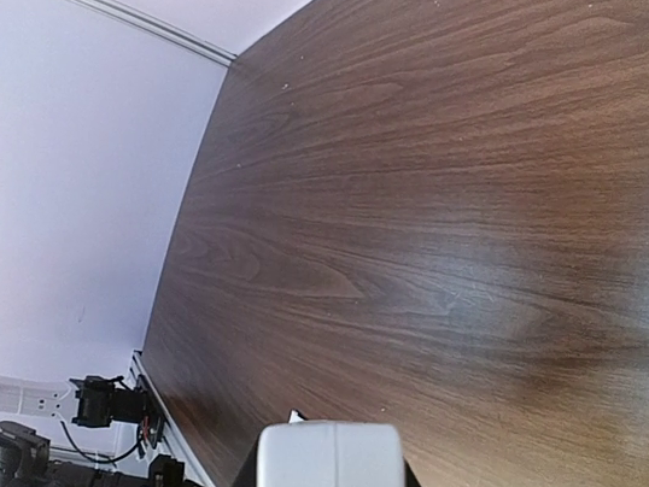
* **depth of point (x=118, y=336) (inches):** 32.3
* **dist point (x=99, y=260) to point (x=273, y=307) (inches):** 22.4
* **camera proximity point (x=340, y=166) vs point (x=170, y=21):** point (x=340, y=166)
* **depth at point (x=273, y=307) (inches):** 16.4
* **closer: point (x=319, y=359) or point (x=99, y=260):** point (x=319, y=359)
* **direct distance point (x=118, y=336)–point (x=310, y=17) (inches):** 29.8
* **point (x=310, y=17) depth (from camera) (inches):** 22.3
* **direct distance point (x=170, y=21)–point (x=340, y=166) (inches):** 27.3
